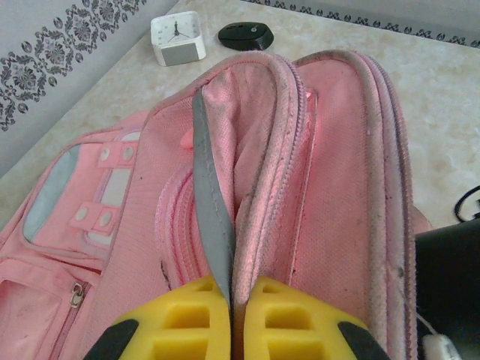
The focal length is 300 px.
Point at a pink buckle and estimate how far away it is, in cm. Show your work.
Pixel: (95, 217)
Opposite edges: (90, 231), (97, 203)
Span in pixels = √((97 − 90)² + (231 − 203)²) = 29 px
Actual span ≈ 2.8 cm
Depth = focal length × actual span ÷ span in pixels = 300 × 2.8 ÷ 29 = 29.0 cm
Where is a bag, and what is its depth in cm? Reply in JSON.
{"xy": [289, 154], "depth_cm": 9.2}
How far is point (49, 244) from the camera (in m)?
0.28
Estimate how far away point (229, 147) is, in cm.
11.1
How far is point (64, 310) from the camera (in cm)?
23.5
